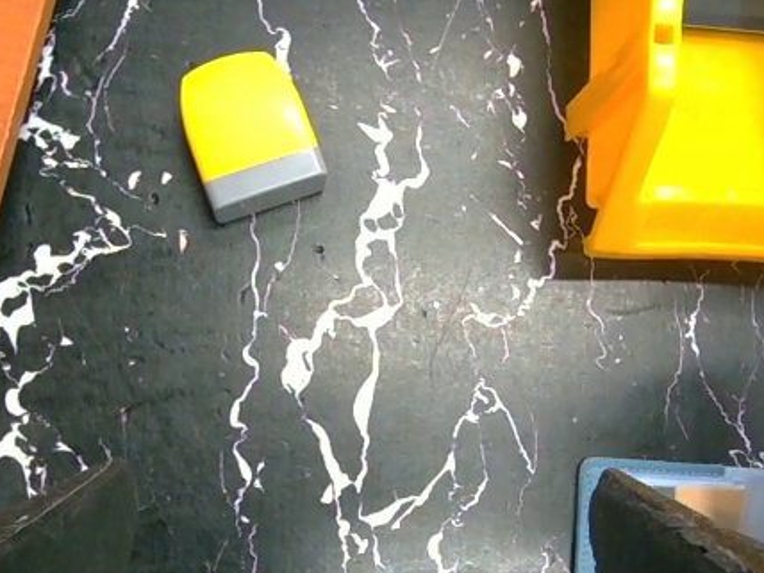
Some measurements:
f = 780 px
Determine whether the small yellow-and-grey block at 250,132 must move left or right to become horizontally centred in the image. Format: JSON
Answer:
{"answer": "right"}
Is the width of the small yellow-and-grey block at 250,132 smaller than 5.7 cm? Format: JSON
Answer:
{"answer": true}
